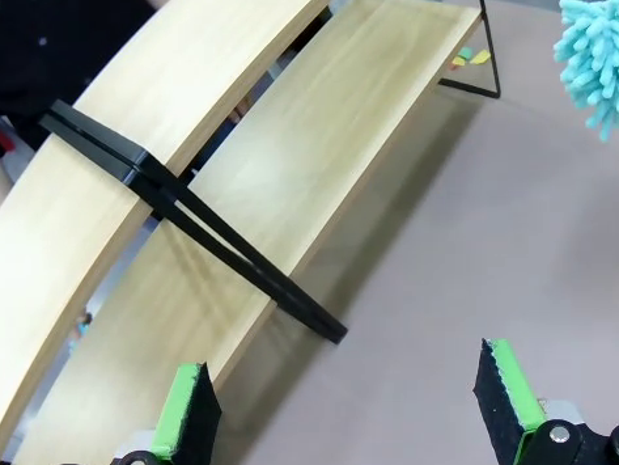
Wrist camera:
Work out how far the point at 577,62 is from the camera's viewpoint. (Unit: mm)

255 millimeters

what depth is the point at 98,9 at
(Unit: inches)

26 inches

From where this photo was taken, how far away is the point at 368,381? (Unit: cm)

52 centimeters

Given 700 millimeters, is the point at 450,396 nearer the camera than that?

yes

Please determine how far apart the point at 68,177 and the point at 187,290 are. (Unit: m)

0.18 meters

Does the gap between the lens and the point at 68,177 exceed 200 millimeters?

yes

